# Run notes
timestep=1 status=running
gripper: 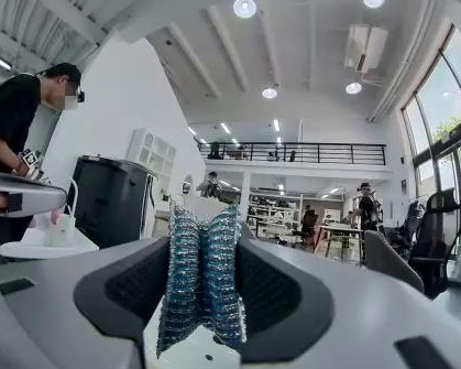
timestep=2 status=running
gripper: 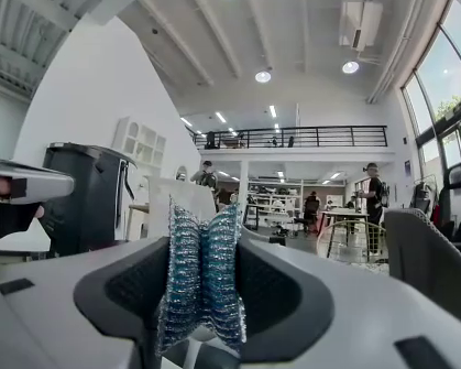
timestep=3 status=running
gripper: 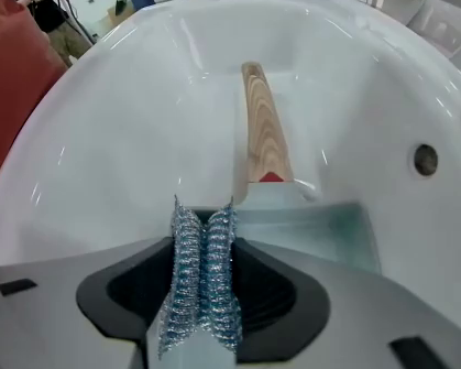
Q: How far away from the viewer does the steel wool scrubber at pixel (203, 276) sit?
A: 0.09 m
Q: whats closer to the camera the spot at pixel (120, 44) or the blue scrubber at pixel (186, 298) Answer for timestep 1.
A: the blue scrubber at pixel (186, 298)
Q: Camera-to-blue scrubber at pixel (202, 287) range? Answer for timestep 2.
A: 0.09 m
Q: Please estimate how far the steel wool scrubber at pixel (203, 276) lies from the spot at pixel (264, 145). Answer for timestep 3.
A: 0.10 m
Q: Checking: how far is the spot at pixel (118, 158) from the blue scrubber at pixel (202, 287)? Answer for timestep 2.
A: 1.29 m
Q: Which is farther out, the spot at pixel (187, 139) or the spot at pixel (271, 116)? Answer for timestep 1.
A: the spot at pixel (271, 116)
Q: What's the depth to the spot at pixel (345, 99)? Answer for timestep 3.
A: 0.14 m
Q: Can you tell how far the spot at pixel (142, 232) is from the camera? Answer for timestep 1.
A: 1.28 m
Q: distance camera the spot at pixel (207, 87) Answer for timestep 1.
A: 5.92 m
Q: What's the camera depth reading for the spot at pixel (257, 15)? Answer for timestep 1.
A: 3.01 m
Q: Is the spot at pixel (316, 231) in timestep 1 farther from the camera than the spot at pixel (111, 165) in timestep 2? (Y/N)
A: Y
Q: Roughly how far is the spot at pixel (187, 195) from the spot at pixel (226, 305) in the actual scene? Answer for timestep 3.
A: 0.11 m
